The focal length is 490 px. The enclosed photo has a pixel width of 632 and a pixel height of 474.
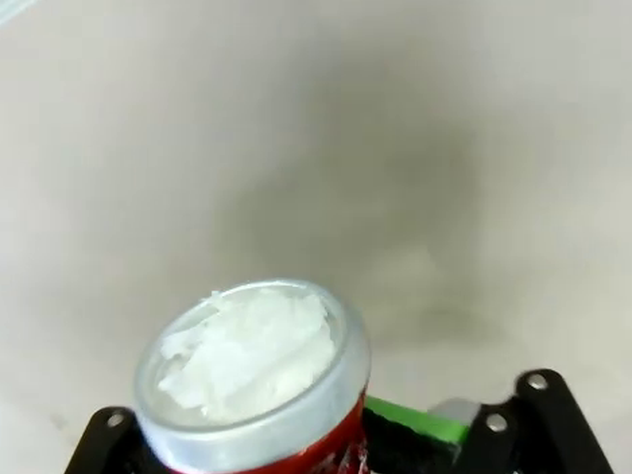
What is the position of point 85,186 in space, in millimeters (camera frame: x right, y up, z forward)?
(-79, 17, 154)

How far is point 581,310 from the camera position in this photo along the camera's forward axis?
6.15 inches

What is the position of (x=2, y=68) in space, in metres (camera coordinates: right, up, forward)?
(-0.108, 0.059, 0.137)

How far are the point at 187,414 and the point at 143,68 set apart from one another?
0.10 meters

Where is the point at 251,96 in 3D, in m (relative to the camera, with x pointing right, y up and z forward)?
(-0.018, 0.041, 0.136)

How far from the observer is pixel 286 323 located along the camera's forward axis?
0.10 meters

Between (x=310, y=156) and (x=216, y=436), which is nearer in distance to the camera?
(x=216, y=436)

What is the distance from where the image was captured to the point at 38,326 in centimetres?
18.7

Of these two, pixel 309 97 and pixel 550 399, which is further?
pixel 309 97

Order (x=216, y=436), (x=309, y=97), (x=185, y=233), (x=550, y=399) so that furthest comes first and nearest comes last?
1. (x=185, y=233)
2. (x=309, y=97)
3. (x=550, y=399)
4. (x=216, y=436)

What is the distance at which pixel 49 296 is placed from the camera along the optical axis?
17.8 cm

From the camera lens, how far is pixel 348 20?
0.405 ft

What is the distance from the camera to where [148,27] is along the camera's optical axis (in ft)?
0.42

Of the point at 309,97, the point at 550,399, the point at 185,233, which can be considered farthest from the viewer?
the point at 185,233

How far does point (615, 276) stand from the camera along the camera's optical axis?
0.489 feet

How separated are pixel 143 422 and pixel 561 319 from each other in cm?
14.1

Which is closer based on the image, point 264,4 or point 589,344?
point 264,4

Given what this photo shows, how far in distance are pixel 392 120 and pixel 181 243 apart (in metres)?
0.08

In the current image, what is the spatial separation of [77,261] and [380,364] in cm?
11.9

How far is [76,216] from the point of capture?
160mm

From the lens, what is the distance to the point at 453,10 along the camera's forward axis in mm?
119
